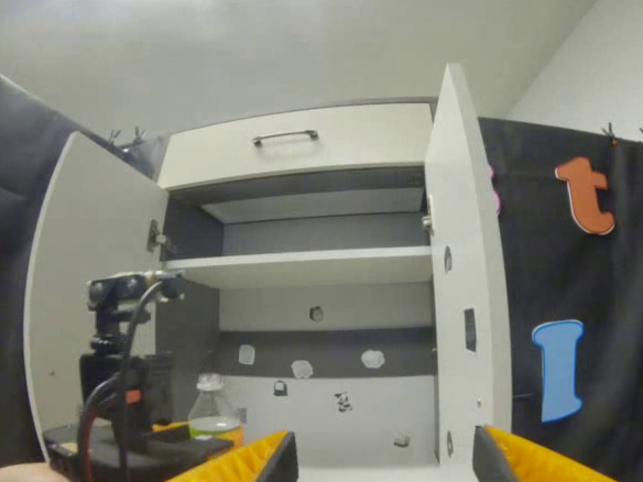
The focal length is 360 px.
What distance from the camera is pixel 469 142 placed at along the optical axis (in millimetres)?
264

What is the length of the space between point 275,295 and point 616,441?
3.503 feet

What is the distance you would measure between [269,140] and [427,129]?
27.4 cm

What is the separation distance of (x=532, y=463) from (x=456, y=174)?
0.940 feet

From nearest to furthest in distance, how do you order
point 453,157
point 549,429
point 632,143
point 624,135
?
point 453,157
point 549,429
point 632,143
point 624,135

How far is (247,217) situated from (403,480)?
2.358ft

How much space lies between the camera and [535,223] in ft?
2.646

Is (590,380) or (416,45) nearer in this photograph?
(590,380)

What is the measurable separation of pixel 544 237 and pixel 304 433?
2.686ft

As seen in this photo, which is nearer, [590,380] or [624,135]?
[590,380]

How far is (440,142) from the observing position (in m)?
0.387

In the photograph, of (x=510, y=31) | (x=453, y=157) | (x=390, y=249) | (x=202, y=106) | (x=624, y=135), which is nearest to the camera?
(x=453, y=157)

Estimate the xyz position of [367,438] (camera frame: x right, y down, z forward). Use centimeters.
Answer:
(8.5, 48.6, 65.5)

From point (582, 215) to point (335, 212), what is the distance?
692 millimetres

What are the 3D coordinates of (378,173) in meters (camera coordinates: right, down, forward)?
(0.092, -0.130, 0.580)

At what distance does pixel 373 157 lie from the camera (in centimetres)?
55.8

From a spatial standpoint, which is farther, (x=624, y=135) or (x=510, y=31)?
(x=510, y=31)

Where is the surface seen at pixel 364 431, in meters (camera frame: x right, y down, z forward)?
(0.081, 0.469, 0.661)

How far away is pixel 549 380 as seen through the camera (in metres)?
0.681

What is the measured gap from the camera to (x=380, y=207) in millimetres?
751

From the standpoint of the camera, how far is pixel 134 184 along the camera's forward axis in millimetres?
496

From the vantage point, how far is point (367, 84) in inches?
87.37

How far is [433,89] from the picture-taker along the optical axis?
2.237 meters
